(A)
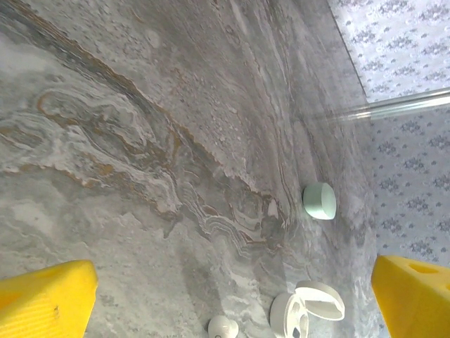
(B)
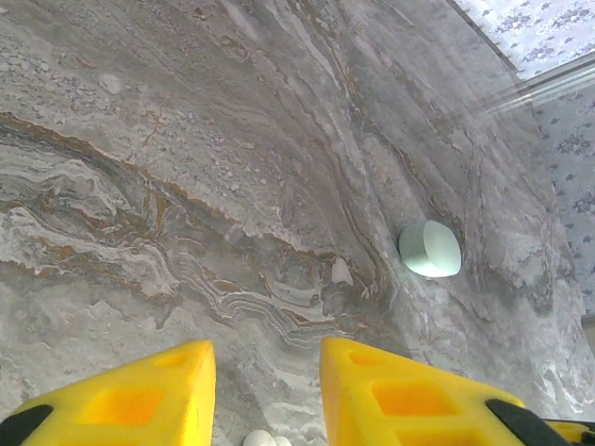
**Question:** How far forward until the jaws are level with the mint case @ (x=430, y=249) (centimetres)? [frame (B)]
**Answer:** About 20.0 cm

